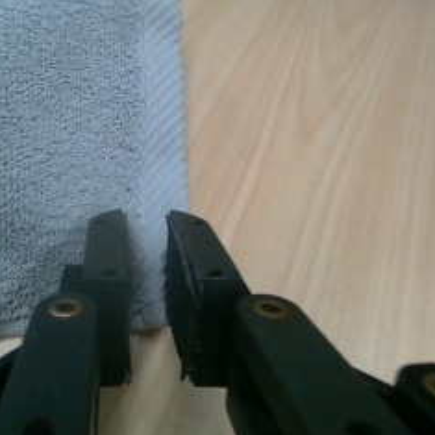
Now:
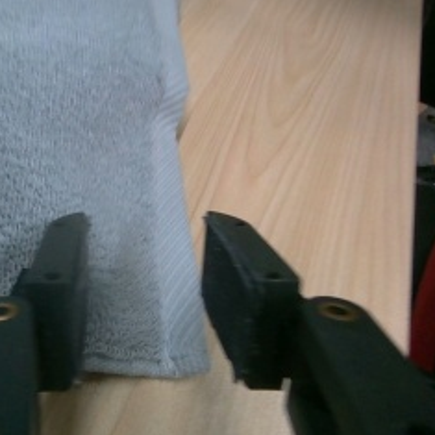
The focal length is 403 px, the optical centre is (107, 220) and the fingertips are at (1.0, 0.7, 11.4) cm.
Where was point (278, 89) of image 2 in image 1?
[331, 38]
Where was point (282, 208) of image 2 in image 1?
[343, 164]
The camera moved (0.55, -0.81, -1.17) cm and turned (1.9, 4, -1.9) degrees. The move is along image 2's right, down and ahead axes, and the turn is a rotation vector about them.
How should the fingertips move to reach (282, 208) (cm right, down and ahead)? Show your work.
In image 1: (343, 164)
Lens distortion: small
Without the rotation = (343, 164) rotated by (-1.9, -4, 1.9) degrees = (307, 186)
Shift in x = 307 − 282 = 25 px
Pixels from centre = 307 − 107 = 200 px
Depth = (focal length × move right − pixels from centre × move ahead) ÷ shift = (403 × 0.55 − 200 × (-1.17)) ÷ 25 = (221.65 − (-234)) ÷ 25 = 455.65 ÷ 25 = 18.2 cm
Right of the camera = (x − centre x) × depth ÷ focal length = (282 − 107) × 18.2 ÷ 403 = 7.9 cm
Down from the camera = (y − centre y) × depth ÷ focal length = (208 − 220) × 18.2 ÷ 403 = -0.5 cm
Offset = (right, down, depth) − fingertips = (7.9, -0.5, 18.2) − (1.0, 0.7, 11.4) = (6.9, -1.2, 6.8) cm
Between the fingers? no
